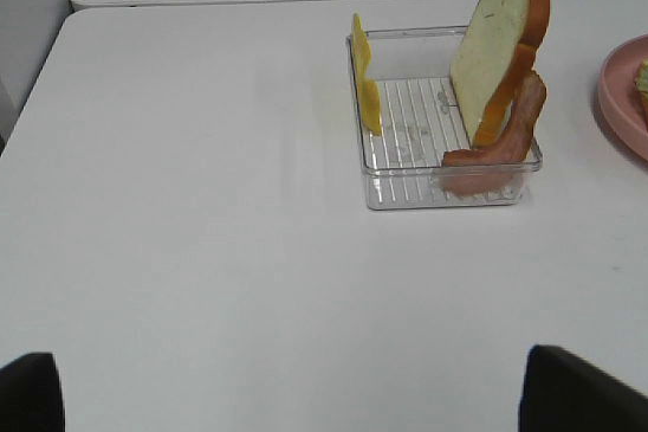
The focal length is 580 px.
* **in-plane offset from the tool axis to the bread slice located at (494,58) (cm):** right by 17, then up by 4
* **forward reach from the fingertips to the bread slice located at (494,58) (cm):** 40
